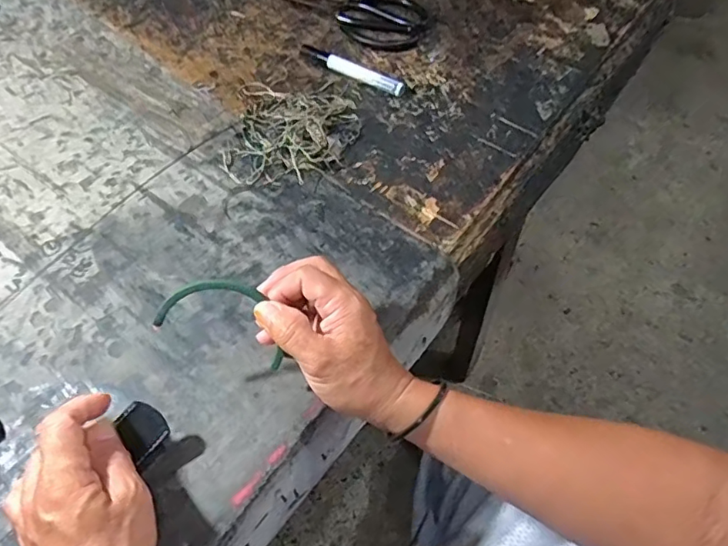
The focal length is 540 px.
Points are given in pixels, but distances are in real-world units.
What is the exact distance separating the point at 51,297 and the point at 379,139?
13.42 inches

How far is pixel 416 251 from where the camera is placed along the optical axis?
0.487m

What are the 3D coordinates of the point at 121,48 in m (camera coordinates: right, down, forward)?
(-0.286, -0.265, 0.640)

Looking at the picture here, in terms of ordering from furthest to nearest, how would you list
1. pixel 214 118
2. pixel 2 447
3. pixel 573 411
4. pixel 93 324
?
pixel 573 411, pixel 214 118, pixel 93 324, pixel 2 447

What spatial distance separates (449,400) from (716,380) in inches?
46.57

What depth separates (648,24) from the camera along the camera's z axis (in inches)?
29.13

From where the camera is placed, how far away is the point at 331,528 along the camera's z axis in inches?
41.39

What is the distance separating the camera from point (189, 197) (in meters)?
0.520

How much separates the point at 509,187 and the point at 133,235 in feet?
1.210

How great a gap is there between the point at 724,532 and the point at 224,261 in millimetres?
402

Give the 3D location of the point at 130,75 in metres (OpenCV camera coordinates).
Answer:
(-0.263, -0.222, 0.612)

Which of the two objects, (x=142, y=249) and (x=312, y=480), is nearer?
(x=312, y=480)

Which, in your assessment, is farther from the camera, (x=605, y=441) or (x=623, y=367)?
(x=623, y=367)

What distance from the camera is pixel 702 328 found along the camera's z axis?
4.449ft

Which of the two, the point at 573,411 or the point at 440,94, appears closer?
the point at 440,94

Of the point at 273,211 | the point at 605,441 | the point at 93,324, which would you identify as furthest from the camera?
the point at 273,211

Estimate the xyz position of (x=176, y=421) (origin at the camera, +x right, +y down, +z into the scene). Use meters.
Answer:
(-0.138, 0.109, 0.401)

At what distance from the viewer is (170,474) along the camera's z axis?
38.0cm

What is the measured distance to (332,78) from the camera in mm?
619

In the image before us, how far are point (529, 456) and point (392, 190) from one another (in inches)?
11.02

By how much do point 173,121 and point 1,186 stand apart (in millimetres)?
173

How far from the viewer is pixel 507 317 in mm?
1319

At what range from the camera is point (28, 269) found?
1.541 feet
